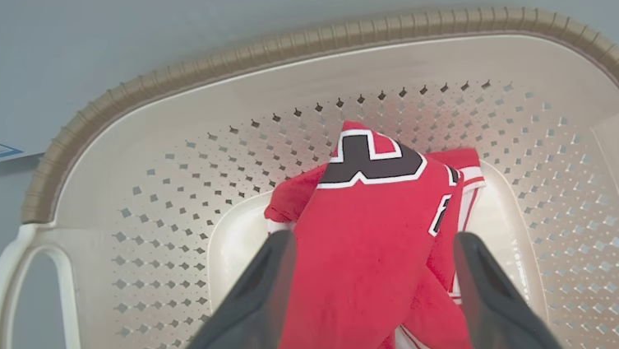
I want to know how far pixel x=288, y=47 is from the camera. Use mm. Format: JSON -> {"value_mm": 198}
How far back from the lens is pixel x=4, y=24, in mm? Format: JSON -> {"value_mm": 210}
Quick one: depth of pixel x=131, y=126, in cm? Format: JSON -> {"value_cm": 21.6}
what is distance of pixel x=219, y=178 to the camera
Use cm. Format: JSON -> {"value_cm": 27.6}
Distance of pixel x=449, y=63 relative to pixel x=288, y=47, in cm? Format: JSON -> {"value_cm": 8.0}
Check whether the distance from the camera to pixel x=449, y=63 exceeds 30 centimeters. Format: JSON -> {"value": false}
